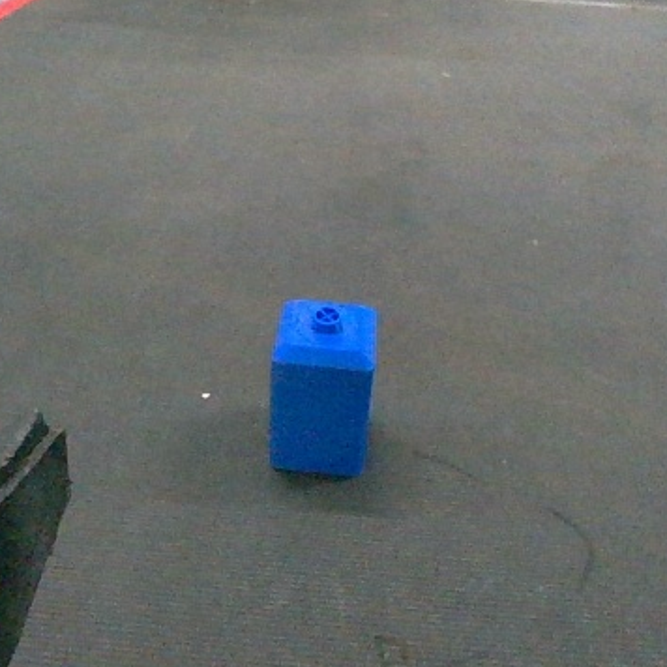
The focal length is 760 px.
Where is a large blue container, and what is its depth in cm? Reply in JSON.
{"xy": [325, 355], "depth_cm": 32.7}
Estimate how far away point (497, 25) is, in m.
1.139
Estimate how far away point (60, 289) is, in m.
0.484
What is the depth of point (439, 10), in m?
1.211
